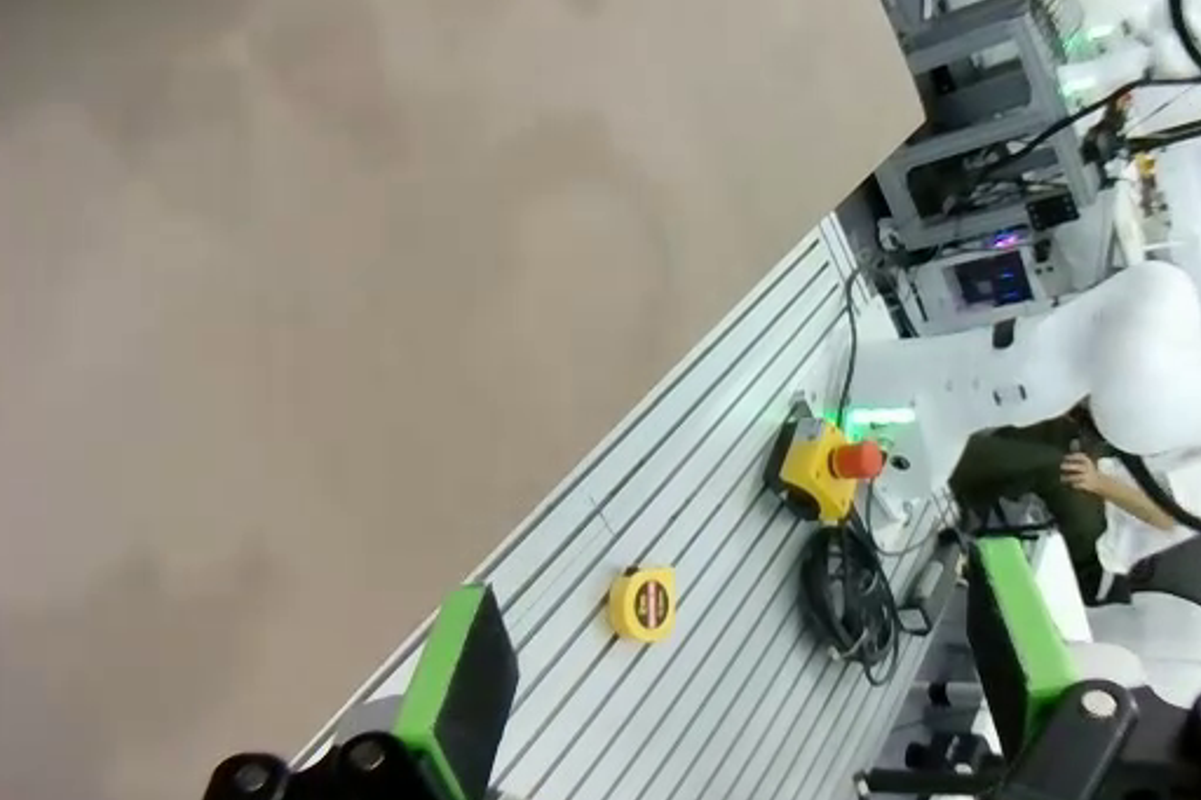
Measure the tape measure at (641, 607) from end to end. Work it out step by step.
Real span: about 5.9 cm
Edge pixels: (641, 568), (641, 641)
Span in pixels = 641 - 568 = 73 px
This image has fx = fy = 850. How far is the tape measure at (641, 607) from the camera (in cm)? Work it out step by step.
Distance = focal length * real span / span in pixels = 850 * 5.9 / 73 = 68.7 cm
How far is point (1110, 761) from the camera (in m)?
0.081
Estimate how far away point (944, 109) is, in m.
2.949
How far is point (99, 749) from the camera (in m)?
0.243
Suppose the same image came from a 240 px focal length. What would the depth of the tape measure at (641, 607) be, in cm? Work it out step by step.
Distance = focal length * real span / span in pixels = 240 * 5.9 / 73 = 19.4 cm
